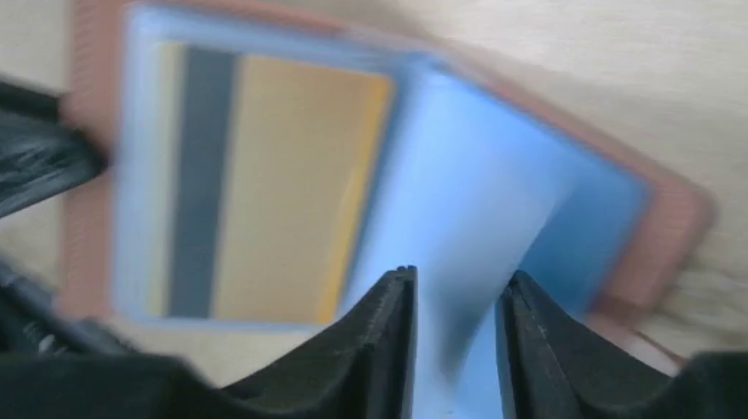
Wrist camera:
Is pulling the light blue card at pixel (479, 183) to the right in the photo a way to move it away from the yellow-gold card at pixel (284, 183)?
yes
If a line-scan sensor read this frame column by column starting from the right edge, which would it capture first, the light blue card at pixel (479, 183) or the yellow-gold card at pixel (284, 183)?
the light blue card
